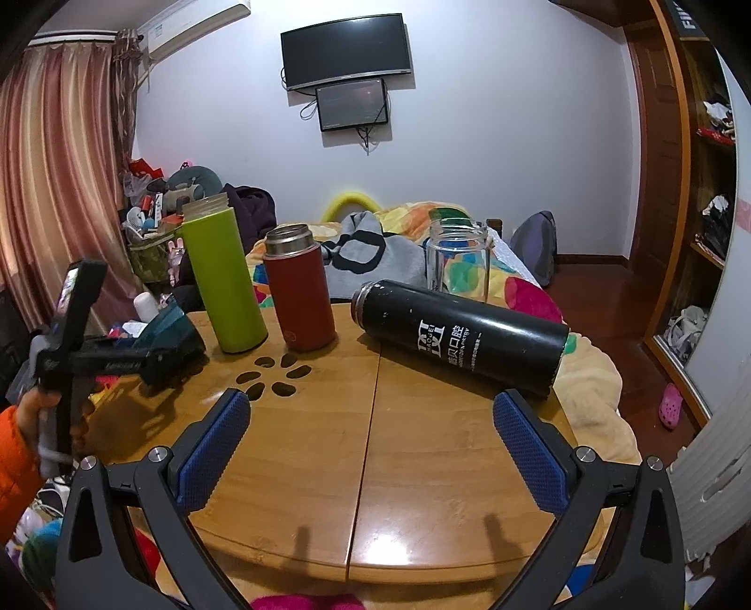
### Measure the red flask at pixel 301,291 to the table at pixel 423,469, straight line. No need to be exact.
approx. 19 centimeters

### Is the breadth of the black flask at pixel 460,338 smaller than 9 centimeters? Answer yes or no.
yes

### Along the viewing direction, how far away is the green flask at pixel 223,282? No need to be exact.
approx. 28 centimeters

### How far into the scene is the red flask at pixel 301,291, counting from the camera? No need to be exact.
approx. 28 centimeters

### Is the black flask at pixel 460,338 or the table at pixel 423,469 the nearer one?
the table

